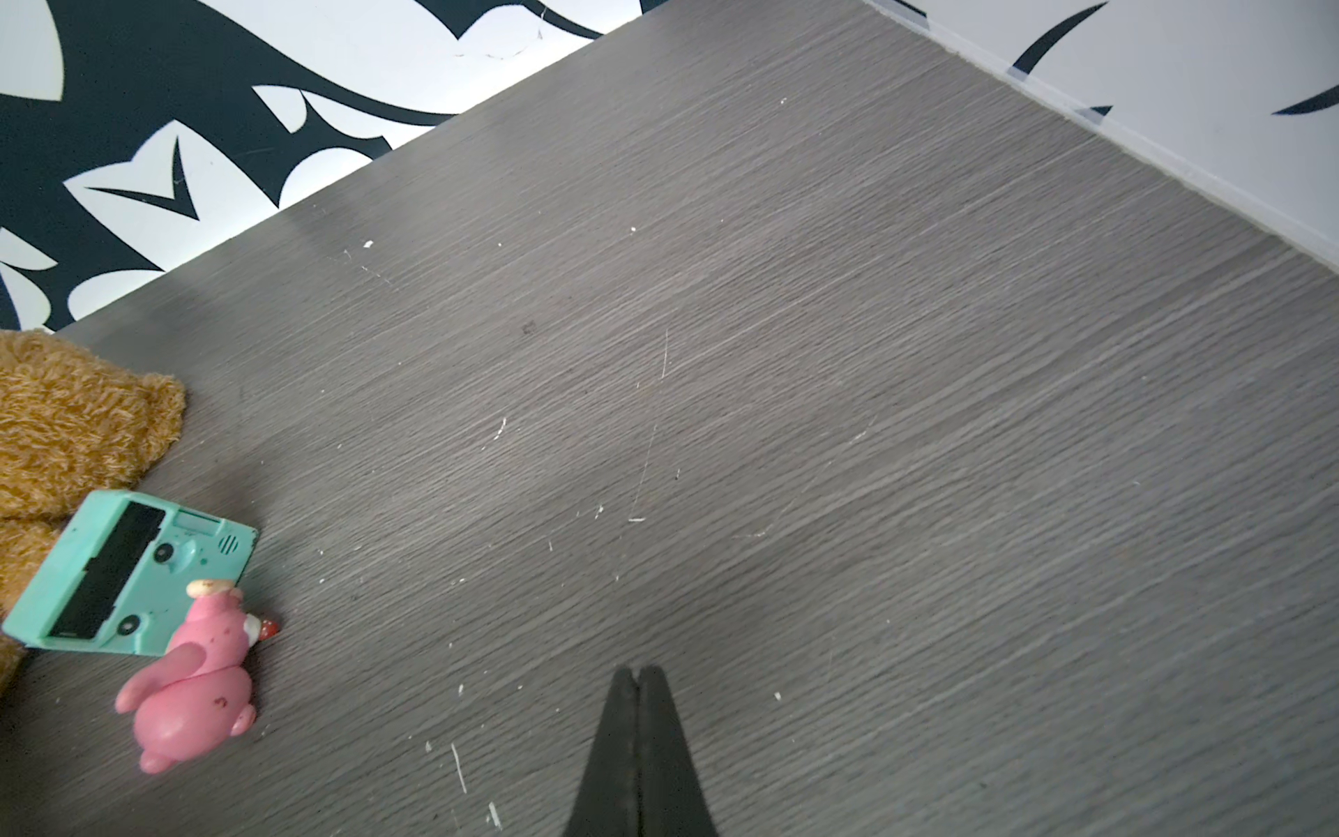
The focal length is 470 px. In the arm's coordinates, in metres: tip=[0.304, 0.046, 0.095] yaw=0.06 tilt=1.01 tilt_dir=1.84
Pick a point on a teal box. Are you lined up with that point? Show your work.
Teal box: at (104, 597)
Going straight down, the gripper lands at: (710, 695)
Gap right in the image ≈ -0.244 m
Gap up in the image ≈ 0.036 m
Image right, in the arm's axes = (cos(yaw), sin(yaw)) = (cos(0.06), sin(0.06)) = (0.998, 0.060)
Image up, in the arm's axes = (-sin(yaw), cos(yaw)) = (-0.060, 0.998)
Move = gap right · image right + gap up · image up = -0.244 · (0.998, 0.060) + 0.036 · (-0.060, 0.998) = (-0.246, 0.021) m
Target = tip + move = (0.304, 0.046) + (-0.246, 0.021) = (0.058, 0.067) m
Distance to move = √((-0.246)² + 0.021²) = 0.247 m
Lined up (within 0.02 m)? 0.247 ≥ 0.02, so no
